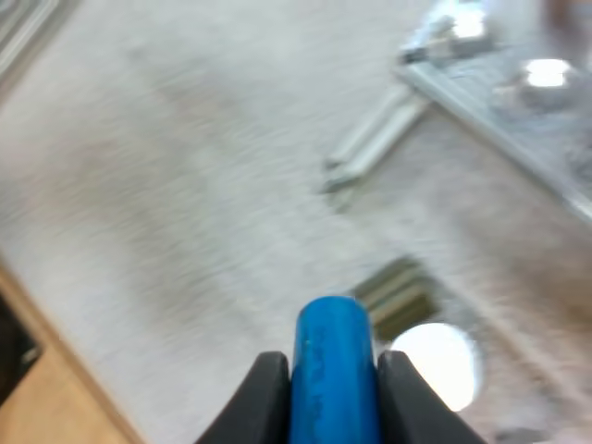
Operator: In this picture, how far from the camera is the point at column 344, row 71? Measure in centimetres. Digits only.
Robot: 39.0
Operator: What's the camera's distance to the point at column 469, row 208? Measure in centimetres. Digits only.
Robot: 34.8
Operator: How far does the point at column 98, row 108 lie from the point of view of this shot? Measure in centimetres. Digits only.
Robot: 45.9
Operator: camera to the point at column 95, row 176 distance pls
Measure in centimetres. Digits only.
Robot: 45.0
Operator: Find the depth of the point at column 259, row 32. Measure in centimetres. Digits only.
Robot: 41.8
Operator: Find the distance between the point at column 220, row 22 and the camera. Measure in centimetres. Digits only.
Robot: 43.1
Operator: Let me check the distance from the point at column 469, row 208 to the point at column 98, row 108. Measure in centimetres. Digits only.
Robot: 30.2
